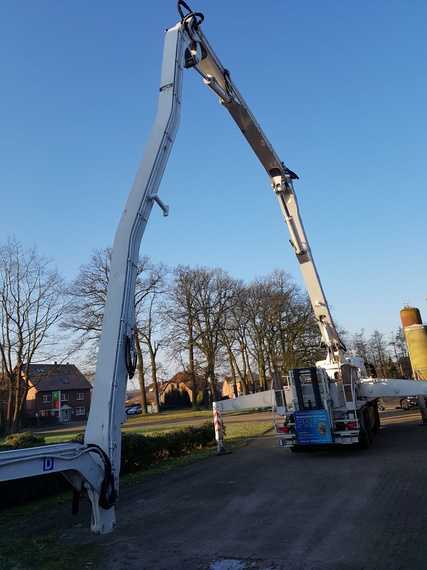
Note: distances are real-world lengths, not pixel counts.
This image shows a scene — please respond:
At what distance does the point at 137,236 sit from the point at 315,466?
7521 millimetres

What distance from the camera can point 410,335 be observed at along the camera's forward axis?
21797 mm

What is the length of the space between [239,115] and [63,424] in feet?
146

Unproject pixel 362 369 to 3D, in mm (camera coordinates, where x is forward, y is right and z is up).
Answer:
(15312, 5399, -3044)

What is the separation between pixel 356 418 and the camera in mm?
11164

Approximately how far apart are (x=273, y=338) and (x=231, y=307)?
191 inches

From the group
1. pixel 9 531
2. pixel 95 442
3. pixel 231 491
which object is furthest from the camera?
pixel 231 491

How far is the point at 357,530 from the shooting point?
5.64 meters

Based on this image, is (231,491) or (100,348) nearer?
(100,348)

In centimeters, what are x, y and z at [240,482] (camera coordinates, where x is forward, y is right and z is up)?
(929, 58, -433)

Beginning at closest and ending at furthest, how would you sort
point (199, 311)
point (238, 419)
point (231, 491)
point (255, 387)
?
point (231, 491)
point (238, 419)
point (199, 311)
point (255, 387)

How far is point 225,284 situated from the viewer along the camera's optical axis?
134 feet

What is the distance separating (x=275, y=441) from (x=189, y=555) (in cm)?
1090

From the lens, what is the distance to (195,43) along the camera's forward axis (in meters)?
9.22

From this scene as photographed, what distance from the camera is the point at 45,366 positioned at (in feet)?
172

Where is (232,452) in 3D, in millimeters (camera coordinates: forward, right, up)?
(14000, 630, -5525)

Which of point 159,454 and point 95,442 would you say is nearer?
point 95,442

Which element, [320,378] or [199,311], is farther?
[199,311]

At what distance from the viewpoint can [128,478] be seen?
1059cm

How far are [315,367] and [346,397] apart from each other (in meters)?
1.38

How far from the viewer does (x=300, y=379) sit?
37.9 ft

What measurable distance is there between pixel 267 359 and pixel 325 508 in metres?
33.8

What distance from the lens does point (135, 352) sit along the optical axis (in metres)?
6.08
